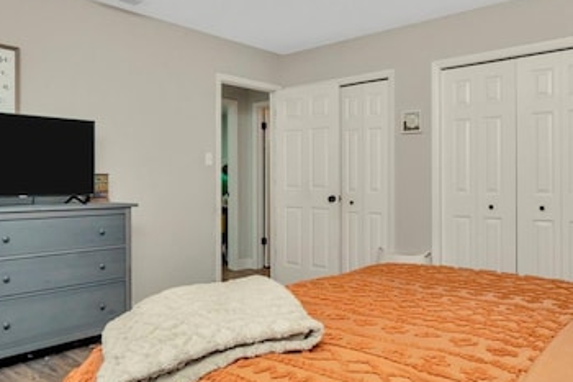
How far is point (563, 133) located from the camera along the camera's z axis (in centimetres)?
342

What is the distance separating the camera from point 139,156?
3901 mm

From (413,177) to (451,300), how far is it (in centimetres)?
230

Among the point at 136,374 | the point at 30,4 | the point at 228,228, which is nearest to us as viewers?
the point at 136,374

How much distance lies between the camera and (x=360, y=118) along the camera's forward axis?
4.50 metres

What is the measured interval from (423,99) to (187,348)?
3.38m

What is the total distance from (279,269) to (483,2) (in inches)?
123

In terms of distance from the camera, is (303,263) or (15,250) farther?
(303,263)

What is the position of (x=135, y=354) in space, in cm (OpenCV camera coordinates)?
(-39, 42, 122)

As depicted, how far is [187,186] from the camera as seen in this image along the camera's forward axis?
4.24 metres

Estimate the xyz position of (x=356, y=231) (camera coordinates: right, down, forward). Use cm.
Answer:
(66, 39, 452)

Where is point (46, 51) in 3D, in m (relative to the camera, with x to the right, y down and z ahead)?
(-1.68, -0.98, 3.38)

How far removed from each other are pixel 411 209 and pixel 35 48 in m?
3.16

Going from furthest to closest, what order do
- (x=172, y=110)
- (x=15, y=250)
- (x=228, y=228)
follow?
(x=228, y=228) → (x=172, y=110) → (x=15, y=250)

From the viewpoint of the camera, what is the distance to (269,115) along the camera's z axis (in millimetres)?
5711

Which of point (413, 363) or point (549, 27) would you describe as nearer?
point (413, 363)

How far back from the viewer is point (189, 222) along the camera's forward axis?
425 cm

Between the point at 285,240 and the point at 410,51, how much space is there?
7.29ft

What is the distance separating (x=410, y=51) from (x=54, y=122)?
2896 millimetres

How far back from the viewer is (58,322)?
2877 millimetres

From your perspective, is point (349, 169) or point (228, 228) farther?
point (228, 228)

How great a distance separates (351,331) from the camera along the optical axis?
5.03 feet

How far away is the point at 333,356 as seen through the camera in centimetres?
132
